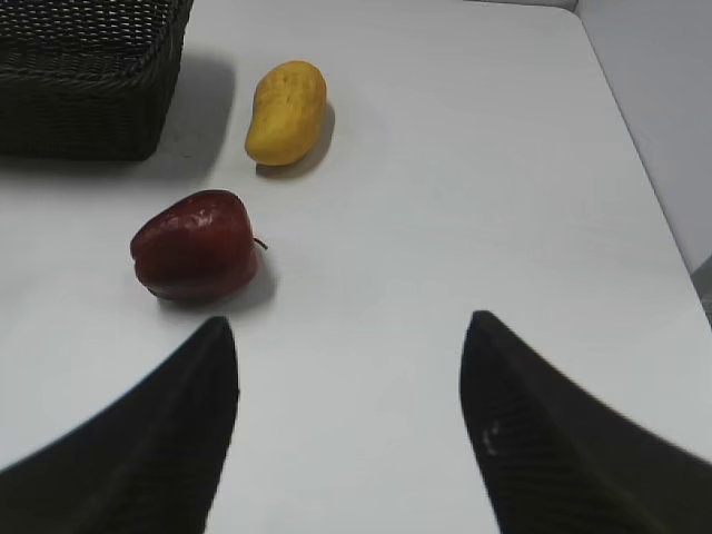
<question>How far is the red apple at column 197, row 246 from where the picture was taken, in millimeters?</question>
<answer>It's 338 millimeters away.</answer>
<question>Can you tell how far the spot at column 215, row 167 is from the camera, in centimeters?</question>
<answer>The spot at column 215, row 167 sits about 46 centimeters away.</answer>
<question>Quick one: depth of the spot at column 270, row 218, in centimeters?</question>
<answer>Somewhere near 43 centimeters.</answer>
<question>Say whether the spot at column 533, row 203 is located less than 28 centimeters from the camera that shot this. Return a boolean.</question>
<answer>false</answer>
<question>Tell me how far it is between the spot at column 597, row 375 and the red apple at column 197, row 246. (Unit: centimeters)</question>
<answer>The distance is about 28 centimeters.</answer>
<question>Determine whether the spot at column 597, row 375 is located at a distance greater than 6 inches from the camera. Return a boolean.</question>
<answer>true</answer>
